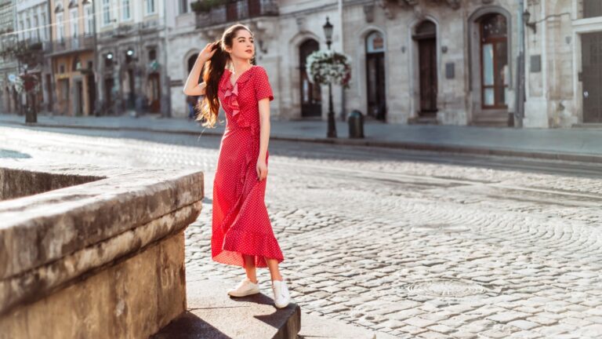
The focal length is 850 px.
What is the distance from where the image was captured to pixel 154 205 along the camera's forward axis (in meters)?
3.28

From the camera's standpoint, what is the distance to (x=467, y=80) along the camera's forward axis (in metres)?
25.8

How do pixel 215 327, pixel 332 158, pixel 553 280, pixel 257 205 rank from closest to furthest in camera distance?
pixel 215 327, pixel 257 205, pixel 553 280, pixel 332 158

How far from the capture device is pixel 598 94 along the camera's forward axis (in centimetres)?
2227

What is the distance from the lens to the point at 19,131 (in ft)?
96.8

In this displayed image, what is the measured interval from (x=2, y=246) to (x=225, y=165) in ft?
7.74

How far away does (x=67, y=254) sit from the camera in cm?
255

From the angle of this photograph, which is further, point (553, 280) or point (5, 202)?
point (553, 280)

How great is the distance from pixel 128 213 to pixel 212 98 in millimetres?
1917

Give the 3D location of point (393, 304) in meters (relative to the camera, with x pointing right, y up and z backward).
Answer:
(0.56, -0.82, -5.16)

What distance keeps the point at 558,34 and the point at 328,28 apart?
244 inches

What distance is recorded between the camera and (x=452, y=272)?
19.5 ft

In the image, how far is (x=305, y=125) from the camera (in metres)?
28.8

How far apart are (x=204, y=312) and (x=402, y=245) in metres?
3.35

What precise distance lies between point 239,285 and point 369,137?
1686cm

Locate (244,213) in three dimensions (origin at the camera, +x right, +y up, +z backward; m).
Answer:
(-0.29, -0.22, -4.36)

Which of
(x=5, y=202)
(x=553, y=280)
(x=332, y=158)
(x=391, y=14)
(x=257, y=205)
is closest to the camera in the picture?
(x=5, y=202)

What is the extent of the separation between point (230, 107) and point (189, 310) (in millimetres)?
1193

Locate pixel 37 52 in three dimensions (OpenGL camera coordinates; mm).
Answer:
(-3531, 1558, -11312)

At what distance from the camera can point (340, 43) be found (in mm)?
30391

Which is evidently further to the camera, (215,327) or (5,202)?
(215,327)

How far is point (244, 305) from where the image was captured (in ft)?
13.7
